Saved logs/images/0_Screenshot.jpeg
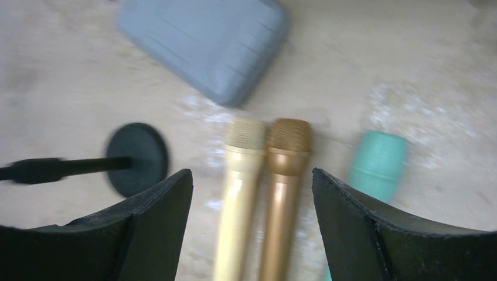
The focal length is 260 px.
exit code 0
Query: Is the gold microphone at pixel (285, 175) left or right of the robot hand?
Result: right
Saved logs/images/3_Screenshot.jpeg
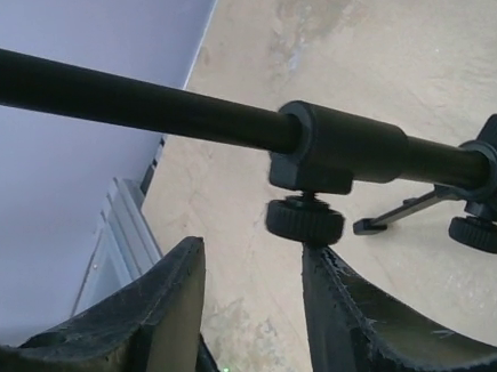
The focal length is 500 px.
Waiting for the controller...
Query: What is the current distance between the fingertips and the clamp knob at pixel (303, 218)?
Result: 1.1 inches
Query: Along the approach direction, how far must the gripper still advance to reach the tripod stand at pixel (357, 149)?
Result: 0.7 inches
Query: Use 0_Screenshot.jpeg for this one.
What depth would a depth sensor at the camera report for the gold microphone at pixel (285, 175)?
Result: 9.9 inches
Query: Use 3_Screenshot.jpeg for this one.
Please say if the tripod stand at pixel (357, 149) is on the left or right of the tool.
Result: right
